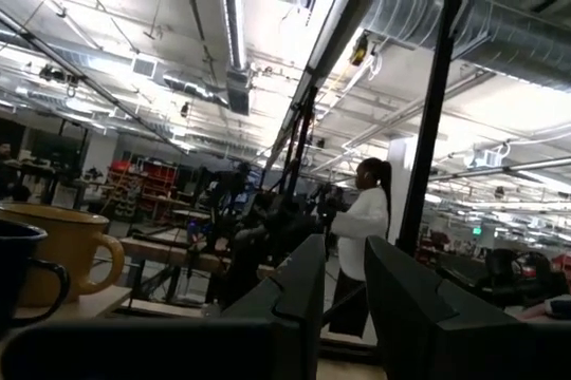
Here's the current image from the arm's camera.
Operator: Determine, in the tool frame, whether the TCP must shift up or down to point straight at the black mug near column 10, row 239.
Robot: To aim directly at the black mug near column 10, row 239, the end effector must shift, in its own frame, down.
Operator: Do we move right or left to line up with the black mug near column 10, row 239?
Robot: The black mug near column 10, row 239? left.
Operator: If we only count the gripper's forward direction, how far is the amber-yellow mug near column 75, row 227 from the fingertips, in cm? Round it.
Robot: Looks like 24 centimetres.
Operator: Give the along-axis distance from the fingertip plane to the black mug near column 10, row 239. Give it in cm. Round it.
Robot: Roughly 14 centimetres ahead of the tips.
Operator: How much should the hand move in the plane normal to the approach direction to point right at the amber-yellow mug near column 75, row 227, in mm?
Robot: Shift 276 millimetres to the left and 106 millimetres down.
